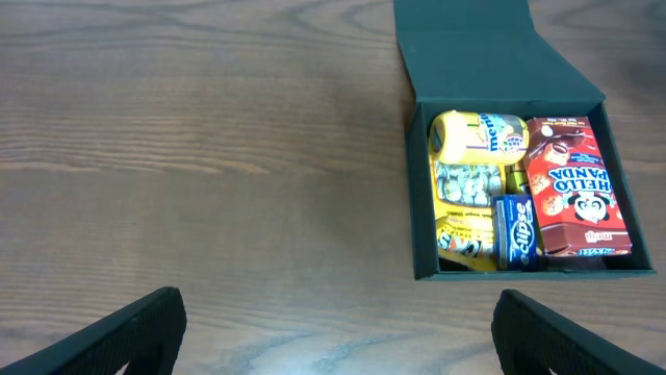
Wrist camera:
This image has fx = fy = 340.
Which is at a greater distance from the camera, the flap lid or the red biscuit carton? I think the flap lid.
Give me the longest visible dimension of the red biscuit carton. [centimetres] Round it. Roughly 14 cm at its longest.
